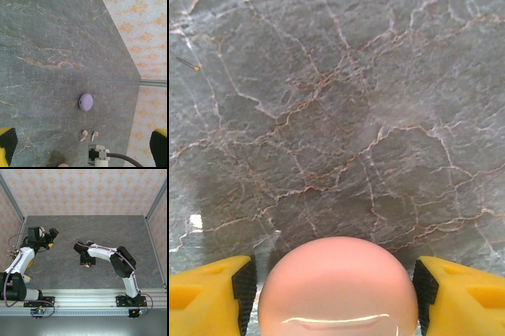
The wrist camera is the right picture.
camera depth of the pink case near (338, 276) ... 7.3 cm
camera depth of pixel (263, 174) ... 8.2 cm
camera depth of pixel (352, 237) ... 8.4 cm
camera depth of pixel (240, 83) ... 7.3 cm
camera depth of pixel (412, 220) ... 9.0 cm
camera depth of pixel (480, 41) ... 7.3 cm
